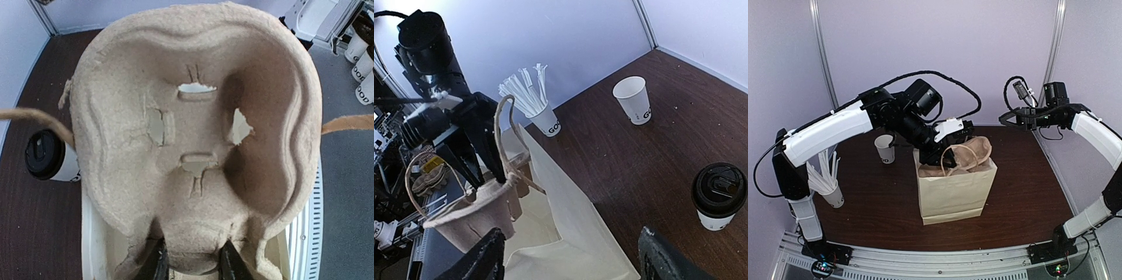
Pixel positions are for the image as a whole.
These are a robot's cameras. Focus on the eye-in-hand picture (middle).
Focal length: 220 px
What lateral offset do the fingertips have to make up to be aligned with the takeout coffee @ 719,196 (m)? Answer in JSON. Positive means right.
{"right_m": 0.205}

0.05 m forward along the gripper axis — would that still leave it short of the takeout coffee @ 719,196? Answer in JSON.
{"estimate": true}

